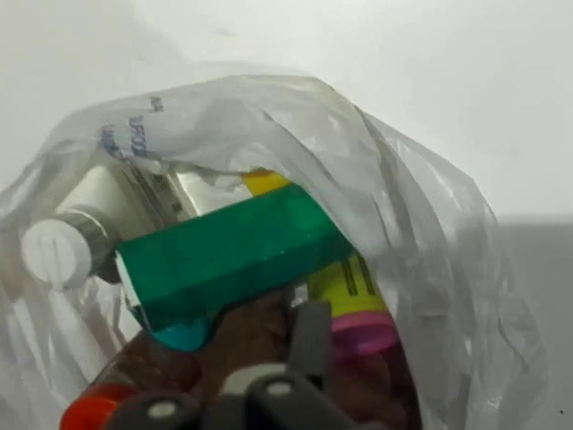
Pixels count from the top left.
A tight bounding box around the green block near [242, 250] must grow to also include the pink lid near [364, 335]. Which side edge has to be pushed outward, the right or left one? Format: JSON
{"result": "right"}
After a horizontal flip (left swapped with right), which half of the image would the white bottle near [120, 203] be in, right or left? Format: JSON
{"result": "right"}
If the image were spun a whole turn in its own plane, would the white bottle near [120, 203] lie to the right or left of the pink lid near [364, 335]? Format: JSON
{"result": "left"}
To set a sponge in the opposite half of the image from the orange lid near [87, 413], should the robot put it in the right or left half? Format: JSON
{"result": "right"}
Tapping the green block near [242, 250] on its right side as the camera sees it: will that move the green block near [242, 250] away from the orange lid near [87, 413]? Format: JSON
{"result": "no"}
